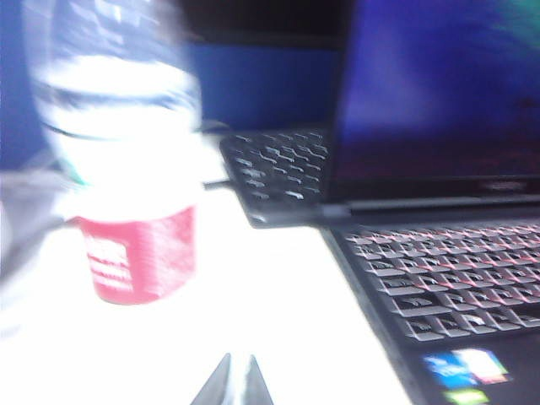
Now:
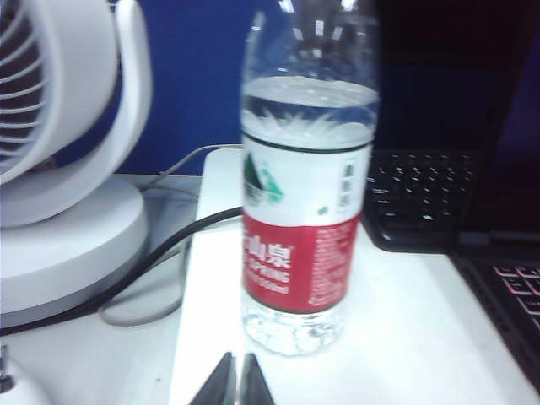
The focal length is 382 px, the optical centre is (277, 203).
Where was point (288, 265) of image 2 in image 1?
[127, 262]
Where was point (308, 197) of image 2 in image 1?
[133, 191]
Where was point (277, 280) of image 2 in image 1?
[120, 278]
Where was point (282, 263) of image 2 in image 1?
[121, 261]
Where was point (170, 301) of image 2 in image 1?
hidden
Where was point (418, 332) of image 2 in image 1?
[283, 306]
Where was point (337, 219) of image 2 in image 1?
[170, 210]
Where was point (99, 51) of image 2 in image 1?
out of view
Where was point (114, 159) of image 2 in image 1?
out of view
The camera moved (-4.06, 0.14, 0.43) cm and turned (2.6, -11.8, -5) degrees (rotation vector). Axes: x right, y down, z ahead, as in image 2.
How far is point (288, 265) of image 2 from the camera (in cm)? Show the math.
Same point in image 1: (127, 262)
Lens distortion: small
With the camera's turn undone = (127, 262) rotated by (-2.6, 11.8, 5) degrees = (206, 267)
Shift in x = 206 - 288 = -82 px
Pixels from centre = 206 - 277 = -71 px
Depth = (focal length * move right - pixels from centre * move ahead) / shift = (382 * (-4.06) - (-71) * 0.43) / (-82) = (-1550.92 - (-30.53)) / (-82) = -1520.39 / (-82) = 18.5 cm
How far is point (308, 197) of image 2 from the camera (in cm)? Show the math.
Same point in image 1: (133, 191)
Lens distortion: small
With the camera's turn undone = (133, 191) rotated by (-2.6, 11.8, 5) degrees = (218, 200)
Shift in x = 218 - 308 = -90 px
Pixels from centre = 218 - 277 = -59 px
Depth = (focal length * move right - pixels from centre * move ahead) / shift = (382 * (-4.06) - (-59) * 0.43) / (-90) = (-1550.92 - (-25.37)) / (-90) = -1525.55 / (-90) = 17.0 cm
